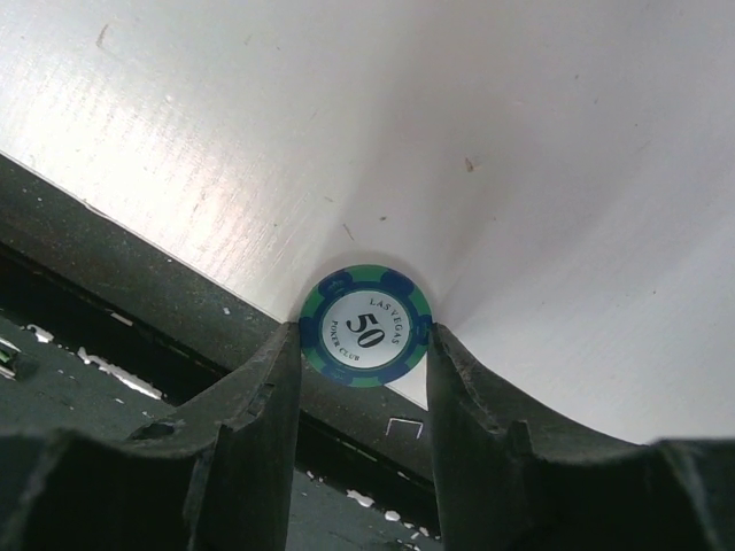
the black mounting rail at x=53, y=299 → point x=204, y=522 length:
128 millimeters.
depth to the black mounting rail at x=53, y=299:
154 millimeters.
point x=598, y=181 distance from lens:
136 millimeters.
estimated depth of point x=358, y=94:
124 millimeters.
